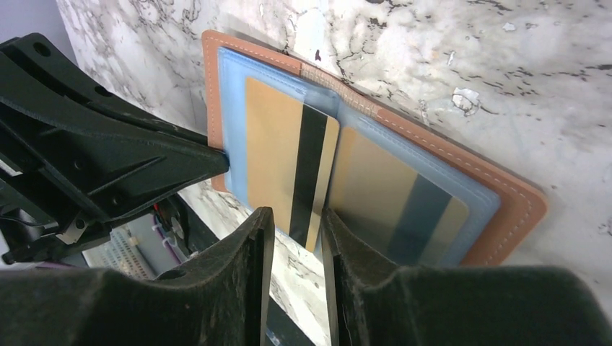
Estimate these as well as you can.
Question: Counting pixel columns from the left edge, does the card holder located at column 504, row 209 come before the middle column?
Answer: no

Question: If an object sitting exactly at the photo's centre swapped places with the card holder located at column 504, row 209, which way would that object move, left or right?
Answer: right

